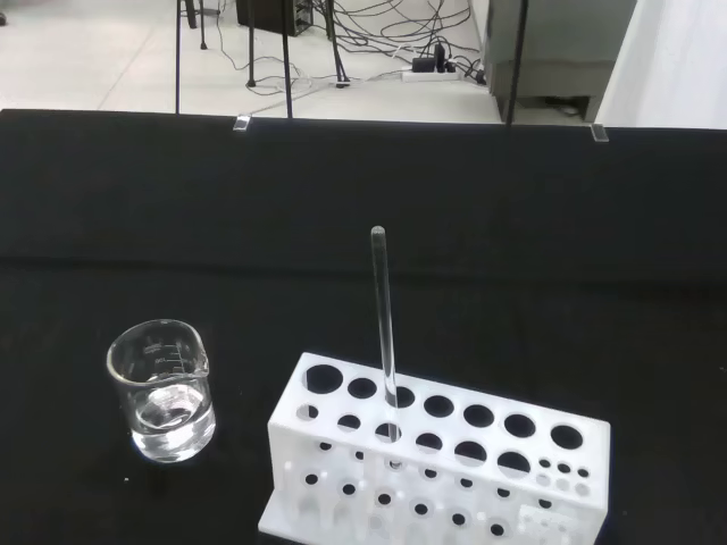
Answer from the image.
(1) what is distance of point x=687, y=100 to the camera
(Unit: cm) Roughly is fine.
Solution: Looks like 147 centimeters.
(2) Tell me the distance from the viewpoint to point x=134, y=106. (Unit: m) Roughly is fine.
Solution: Approximately 2.47 meters.
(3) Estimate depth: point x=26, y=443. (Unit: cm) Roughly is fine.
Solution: 57 centimeters or so.
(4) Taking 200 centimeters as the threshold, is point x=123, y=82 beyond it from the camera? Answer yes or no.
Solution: Yes.
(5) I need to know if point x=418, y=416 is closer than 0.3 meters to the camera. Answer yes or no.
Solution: No.
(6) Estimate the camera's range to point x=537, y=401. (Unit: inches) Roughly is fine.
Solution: Somewhere near 24 inches.
